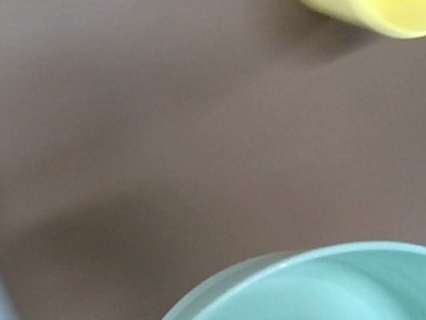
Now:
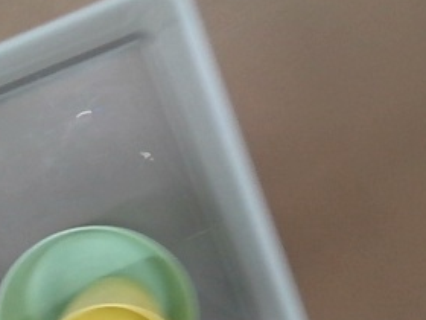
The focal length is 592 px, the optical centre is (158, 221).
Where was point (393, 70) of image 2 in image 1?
[141, 21]
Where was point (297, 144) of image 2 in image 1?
[23, 100]
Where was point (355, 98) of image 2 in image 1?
[94, 50]
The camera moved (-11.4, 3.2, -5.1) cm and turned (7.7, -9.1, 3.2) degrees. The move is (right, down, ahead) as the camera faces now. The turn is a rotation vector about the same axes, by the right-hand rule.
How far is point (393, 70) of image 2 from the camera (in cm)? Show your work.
Same point in image 1: (141, 21)
Lens distortion: small
Without the rotation = (141, 21) rotated by (-7.7, 9.1, -3.2) degrees = (226, 104)
Parallax in x = 226 - 393 = -167 px
Pixels from centre = 226 - 158 = 68 px
Depth = (focal length * move right - pixels from centre * move ahead) / parallax = (592 * (-11.4) - 68 * (-5.1)) / (-167) = (-6748.8 - (-346.8)) / (-167) = -6402 / (-167) = 38.3 cm
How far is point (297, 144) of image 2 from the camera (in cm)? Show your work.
Same point in image 1: (23, 100)
Lens distortion: small
Without the rotation = (23, 100) rotated by (-7.7, 9.1, -3.2) degrees = (117, 188)
Parallax in x = 117 - 297 = -180 px
Pixels from centre = 117 - 158 = -41 px
Depth = (focal length * move right - pixels from centre * move ahead) / parallax = (592 * (-11.4) - (-41) * (-5.1)) / (-180) = (-6748.8 - 209.1) / (-180) = -6957.9 / (-180) = 38.7 cm
